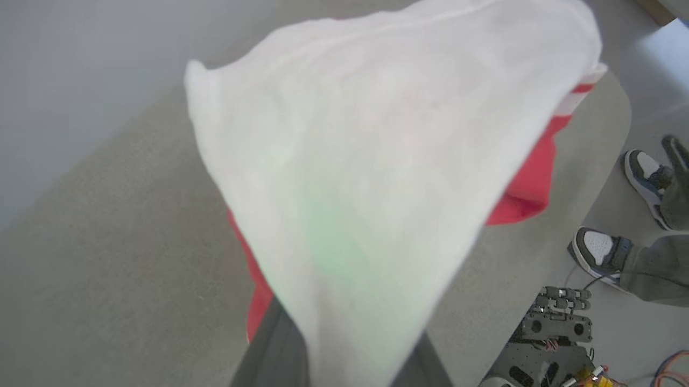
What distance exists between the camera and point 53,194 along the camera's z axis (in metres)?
0.28

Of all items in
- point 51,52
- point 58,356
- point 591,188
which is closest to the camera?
point 58,356

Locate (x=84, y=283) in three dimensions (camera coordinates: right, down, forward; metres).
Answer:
(-0.262, 0.097, 0.258)

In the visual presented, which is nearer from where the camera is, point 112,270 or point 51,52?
point 112,270

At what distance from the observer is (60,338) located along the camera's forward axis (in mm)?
241

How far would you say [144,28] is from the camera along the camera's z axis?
37.5cm

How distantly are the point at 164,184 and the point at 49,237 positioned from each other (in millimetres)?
129

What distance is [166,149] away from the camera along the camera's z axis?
31.2 centimetres

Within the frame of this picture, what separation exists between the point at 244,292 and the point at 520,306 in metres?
0.33

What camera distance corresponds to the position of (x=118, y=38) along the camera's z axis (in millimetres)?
363

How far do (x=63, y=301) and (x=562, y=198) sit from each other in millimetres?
623

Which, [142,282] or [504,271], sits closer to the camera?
[142,282]

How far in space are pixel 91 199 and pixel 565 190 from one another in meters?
0.62

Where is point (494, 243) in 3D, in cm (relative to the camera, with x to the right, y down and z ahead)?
(19.7, 7.2, 34.1)

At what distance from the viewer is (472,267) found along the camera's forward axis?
1.073ft

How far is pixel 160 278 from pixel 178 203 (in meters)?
0.08

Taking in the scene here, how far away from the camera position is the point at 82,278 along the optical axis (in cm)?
25.9

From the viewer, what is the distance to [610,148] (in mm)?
429

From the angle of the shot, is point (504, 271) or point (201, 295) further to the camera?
point (504, 271)

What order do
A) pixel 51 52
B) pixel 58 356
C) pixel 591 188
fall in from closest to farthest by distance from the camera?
pixel 58 356
pixel 51 52
pixel 591 188

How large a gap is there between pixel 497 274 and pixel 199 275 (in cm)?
34.8

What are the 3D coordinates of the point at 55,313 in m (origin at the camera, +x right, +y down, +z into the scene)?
(-0.285, 0.125, 0.247)

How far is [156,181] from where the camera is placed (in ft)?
0.97
